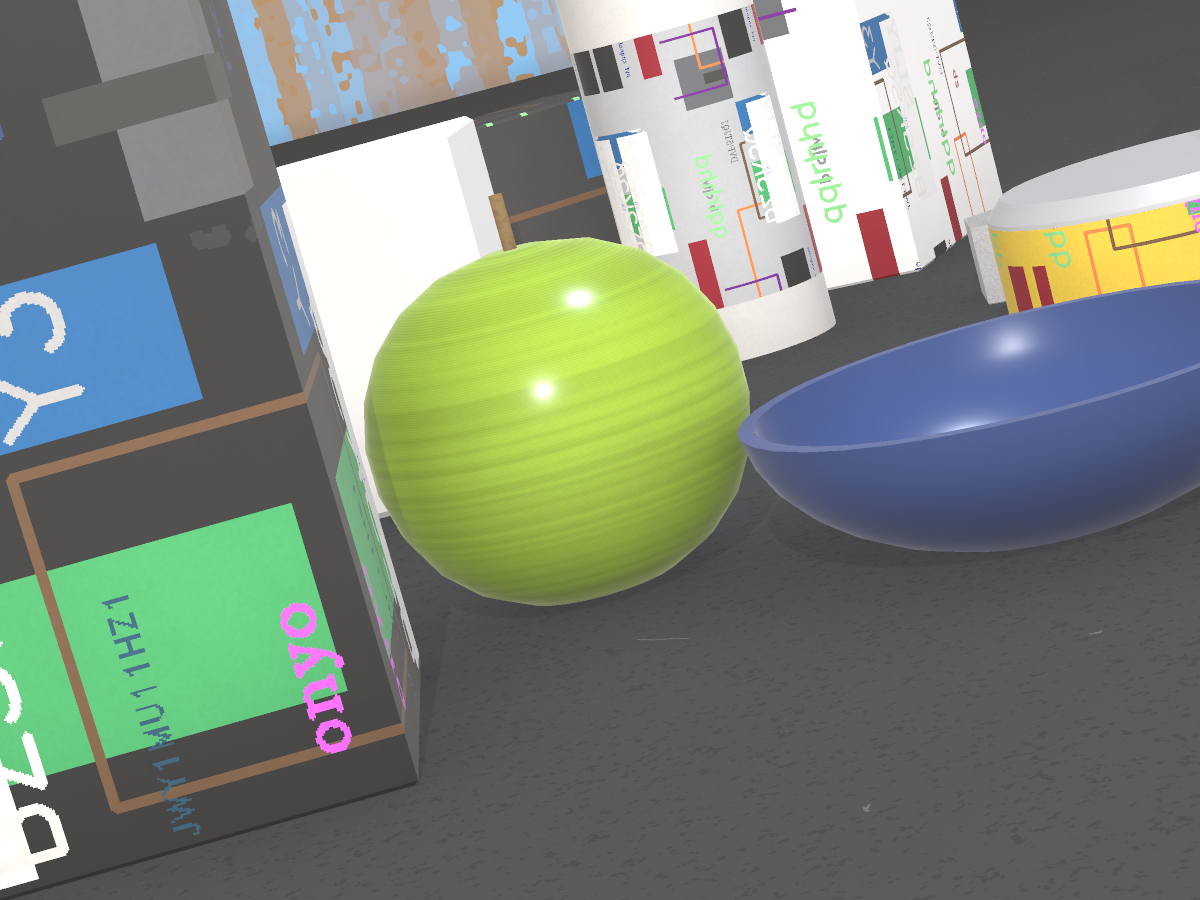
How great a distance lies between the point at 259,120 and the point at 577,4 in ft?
0.863

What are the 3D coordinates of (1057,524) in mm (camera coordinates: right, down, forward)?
(72, 12, 414)

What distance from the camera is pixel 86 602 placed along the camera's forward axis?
384mm

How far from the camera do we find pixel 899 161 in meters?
0.771

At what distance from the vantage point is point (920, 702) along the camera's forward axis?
1.196 feet

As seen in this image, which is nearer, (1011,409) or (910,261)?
(1011,409)

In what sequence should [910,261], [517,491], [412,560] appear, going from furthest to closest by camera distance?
[910,261] > [412,560] > [517,491]

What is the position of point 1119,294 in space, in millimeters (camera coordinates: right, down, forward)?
(95, -28, 482)

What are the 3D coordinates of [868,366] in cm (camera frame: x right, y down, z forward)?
(4.9, -1.5, 48.6)

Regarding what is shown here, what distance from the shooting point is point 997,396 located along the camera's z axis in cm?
48.7

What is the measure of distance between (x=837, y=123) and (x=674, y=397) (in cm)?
33.5

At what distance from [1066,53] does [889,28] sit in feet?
2.208

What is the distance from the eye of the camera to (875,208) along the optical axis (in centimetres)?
77.2

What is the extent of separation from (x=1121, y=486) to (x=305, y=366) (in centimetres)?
12.6

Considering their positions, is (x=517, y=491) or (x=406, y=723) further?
(x=517, y=491)

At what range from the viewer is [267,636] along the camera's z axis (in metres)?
0.386

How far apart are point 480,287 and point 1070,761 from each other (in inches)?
6.62

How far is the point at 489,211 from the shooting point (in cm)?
64.2

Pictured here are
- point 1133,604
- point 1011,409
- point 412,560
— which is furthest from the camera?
point 412,560

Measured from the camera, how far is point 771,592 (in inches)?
17.61

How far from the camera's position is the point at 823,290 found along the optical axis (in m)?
0.712

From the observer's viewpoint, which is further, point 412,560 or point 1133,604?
point 412,560
